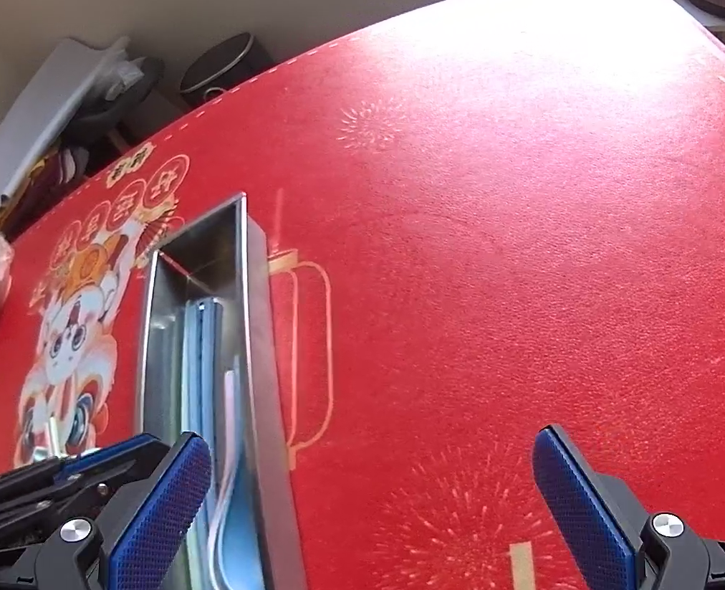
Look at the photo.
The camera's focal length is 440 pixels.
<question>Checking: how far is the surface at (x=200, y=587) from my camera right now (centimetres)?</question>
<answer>about 20.8 centimetres</answer>
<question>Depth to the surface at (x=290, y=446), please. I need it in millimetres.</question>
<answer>about 240 millimetres</answer>
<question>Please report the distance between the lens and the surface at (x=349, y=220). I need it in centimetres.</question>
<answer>about 30.8 centimetres</answer>
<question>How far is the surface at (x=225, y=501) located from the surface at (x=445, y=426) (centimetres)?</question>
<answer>about 12.3 centimetres</answer>
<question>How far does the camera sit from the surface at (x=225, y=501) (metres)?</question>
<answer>about 0.208 metres</answer>
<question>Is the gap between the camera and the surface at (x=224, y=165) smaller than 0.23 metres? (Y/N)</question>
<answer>N</answer>
